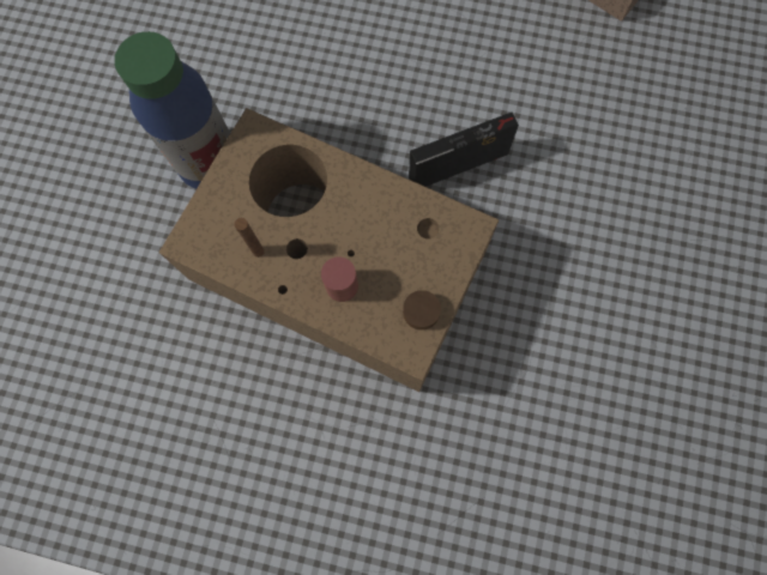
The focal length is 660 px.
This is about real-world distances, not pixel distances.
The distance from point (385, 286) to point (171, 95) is 0.147 meters.
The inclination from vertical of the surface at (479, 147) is 0°.
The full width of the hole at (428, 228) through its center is 0.012 meters.
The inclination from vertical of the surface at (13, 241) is 90°.
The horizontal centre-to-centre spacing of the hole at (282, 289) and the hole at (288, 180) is 0.063 meters.
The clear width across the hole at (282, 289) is 0.005 meters.
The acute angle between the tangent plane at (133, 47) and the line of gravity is 90°.
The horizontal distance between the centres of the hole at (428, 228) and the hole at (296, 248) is 0.072 meters.
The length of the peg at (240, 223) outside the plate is 0.043 meters.
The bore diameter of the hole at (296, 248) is 0.012 meters.
